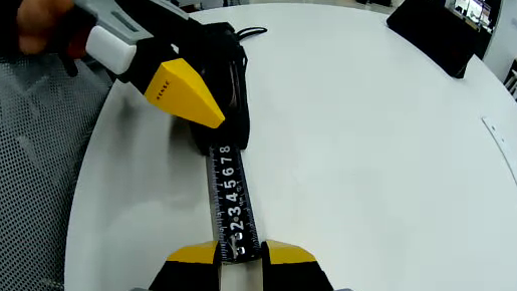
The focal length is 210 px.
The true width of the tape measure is 0.9 inches.
